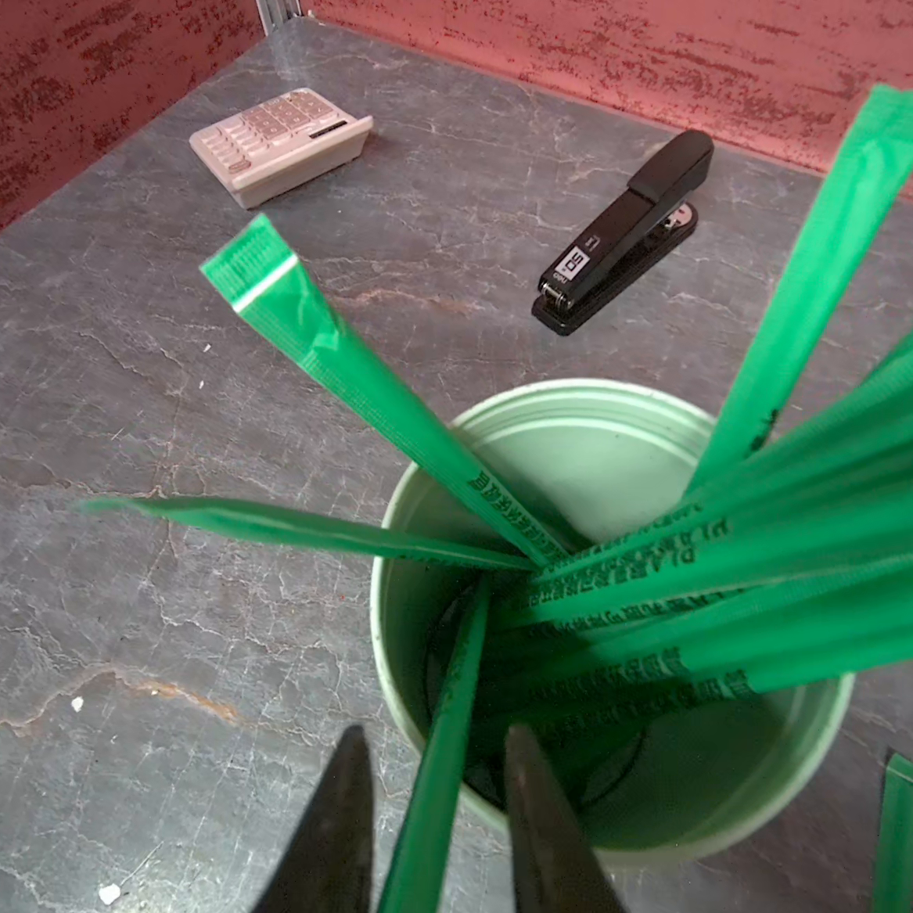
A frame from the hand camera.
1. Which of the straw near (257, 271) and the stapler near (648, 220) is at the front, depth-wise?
The straw.
